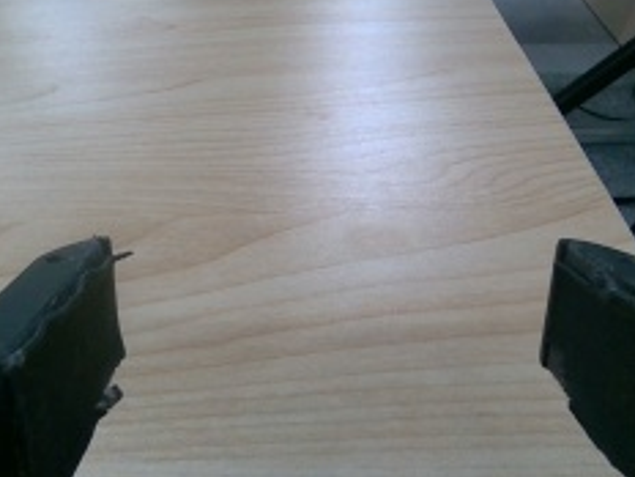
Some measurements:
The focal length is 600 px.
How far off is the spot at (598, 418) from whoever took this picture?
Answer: 3.3 inches
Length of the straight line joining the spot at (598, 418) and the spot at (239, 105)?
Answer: 7.8 inches
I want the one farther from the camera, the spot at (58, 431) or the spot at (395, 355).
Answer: The spot at (395, 355)
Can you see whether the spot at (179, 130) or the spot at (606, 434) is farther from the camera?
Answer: The spot at (179, 130)
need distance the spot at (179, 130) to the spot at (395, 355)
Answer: 5.3 inches
